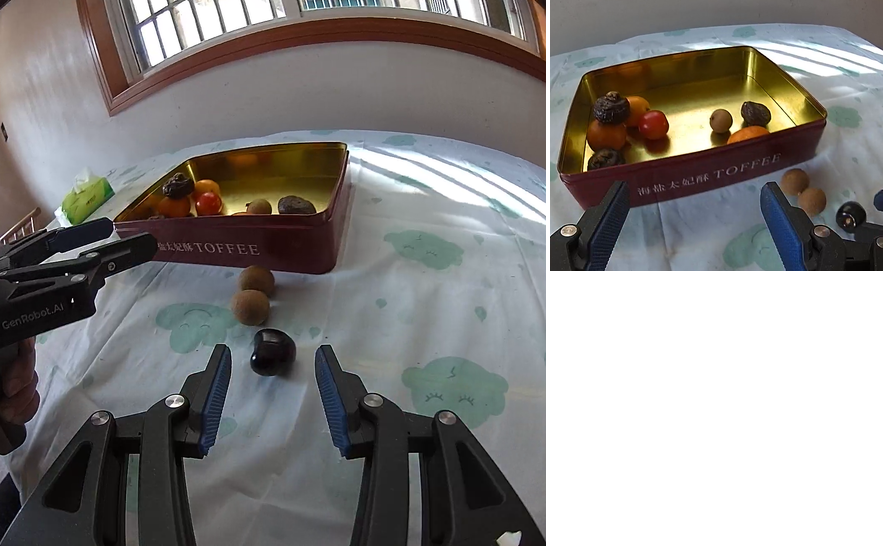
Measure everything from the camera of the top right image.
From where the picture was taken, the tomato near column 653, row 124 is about 224 mm away.
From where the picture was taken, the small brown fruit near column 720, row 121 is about 236 mm away.
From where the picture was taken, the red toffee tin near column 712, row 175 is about 181 mm away.
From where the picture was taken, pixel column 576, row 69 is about 371 mm away.
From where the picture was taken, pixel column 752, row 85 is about 323 mm away.
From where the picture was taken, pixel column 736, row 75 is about 335 mm away.
